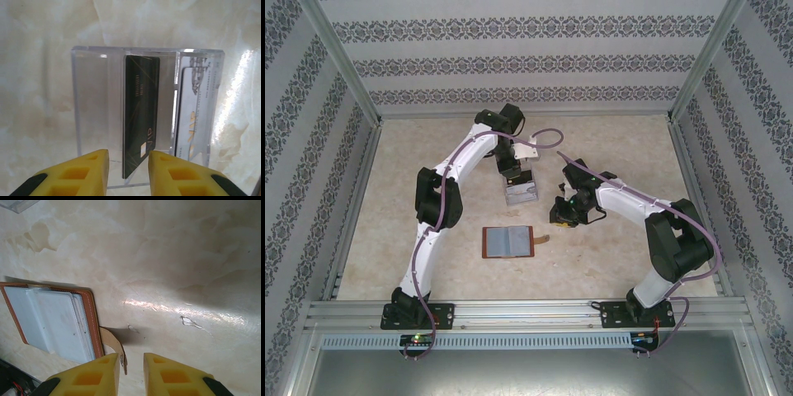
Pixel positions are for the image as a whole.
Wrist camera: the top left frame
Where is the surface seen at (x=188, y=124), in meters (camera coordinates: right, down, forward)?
(0.049, 0.021, 0.130)

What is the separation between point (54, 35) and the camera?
0.154 meters

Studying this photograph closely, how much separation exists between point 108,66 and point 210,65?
94 mm

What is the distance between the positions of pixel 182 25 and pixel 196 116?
85 mm

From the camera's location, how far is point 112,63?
0.157 m

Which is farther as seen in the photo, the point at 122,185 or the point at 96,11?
the point at 122,185

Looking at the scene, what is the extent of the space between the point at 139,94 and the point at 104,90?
0.200 feet

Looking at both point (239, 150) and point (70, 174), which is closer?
point (70, 174)

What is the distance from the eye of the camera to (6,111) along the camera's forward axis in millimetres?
174

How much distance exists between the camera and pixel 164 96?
0.163 metres

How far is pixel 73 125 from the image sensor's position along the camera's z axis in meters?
0.174

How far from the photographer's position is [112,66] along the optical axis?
15.8 centimetres

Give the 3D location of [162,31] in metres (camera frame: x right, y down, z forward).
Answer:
(0.032, -0.063, 0.149)

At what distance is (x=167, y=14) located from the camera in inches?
5.75

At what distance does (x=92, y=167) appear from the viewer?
6.9cm

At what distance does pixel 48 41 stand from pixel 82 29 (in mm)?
36
